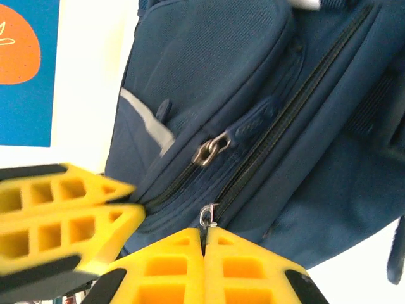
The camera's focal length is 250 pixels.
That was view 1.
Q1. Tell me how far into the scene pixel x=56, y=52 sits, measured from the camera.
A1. about 57.5 cm

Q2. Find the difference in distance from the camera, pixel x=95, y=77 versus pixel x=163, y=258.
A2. about 56.3 cm

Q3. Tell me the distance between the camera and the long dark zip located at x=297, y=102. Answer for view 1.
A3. about 11.3 cm

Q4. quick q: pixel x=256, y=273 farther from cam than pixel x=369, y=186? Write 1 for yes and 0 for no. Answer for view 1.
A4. 0

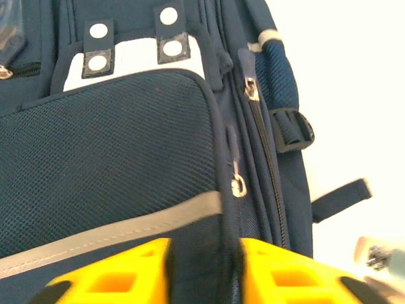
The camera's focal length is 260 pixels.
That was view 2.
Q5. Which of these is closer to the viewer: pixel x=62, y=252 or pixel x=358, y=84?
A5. pixel x=62, y=252

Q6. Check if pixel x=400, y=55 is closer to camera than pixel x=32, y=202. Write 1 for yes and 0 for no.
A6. 0

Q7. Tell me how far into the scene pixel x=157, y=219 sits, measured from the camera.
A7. about 10.7 cm

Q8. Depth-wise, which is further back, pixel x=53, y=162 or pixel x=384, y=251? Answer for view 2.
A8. pixel x=384, y=251

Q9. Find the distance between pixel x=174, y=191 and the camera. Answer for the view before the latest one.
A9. about 12.3 cm

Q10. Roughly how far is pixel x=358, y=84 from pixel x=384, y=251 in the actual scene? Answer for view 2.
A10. about 20.3 cm

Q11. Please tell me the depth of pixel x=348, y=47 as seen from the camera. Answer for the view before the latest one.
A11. about 10.8 cm

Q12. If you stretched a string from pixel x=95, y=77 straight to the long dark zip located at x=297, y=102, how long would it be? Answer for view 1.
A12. about 63.2 cm

